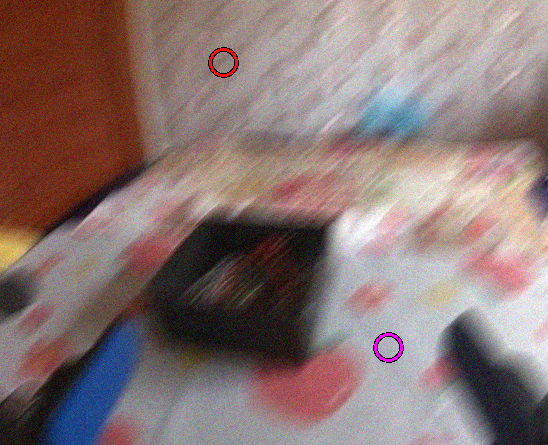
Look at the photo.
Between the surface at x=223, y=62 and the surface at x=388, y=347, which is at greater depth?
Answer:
surface at x=223, y=62
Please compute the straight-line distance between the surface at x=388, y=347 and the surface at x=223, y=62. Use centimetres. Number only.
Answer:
211.2
